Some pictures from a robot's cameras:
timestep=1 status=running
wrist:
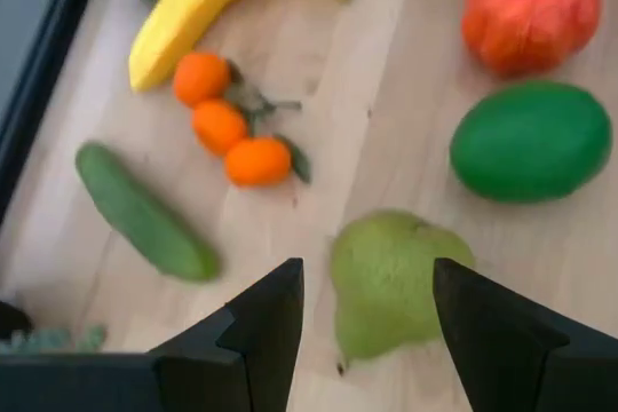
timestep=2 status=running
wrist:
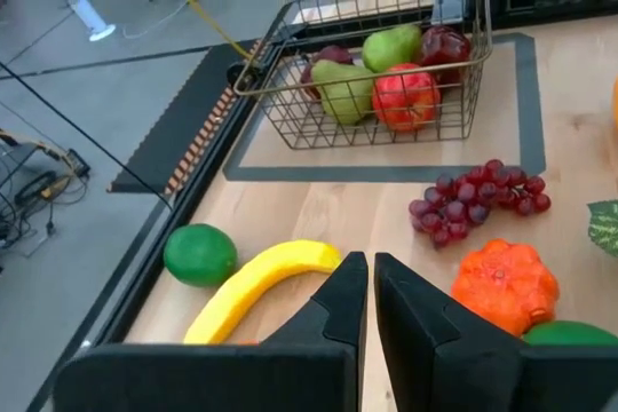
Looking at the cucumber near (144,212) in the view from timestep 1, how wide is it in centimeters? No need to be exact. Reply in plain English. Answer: For the cucumber near (144,212) in the view from timestep 1, the width is 4cm.
